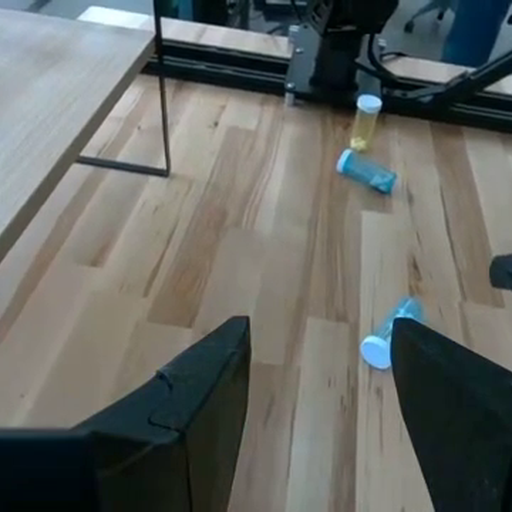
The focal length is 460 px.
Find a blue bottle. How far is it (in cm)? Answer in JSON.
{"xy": [361, 169], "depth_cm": 49.9}
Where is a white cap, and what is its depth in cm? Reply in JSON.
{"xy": [374, 346], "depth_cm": 34.9}
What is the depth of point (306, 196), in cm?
48.3
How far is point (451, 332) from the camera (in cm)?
38.8
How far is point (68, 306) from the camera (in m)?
0.363
